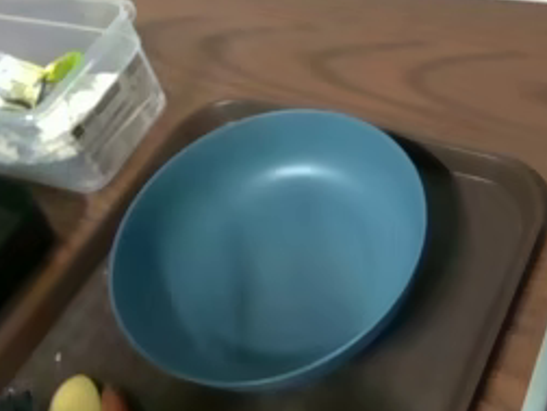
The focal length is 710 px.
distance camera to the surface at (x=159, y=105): 0.610 m
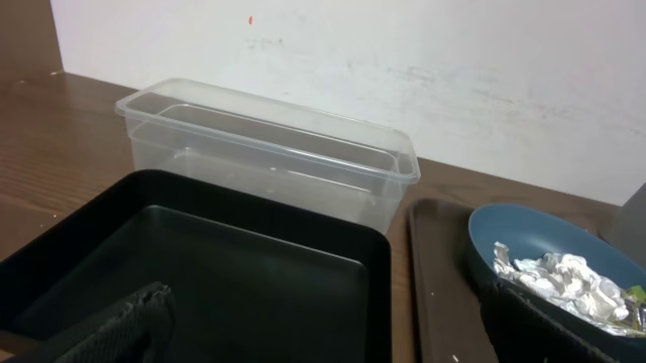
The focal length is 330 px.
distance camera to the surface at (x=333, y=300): 0.298 m
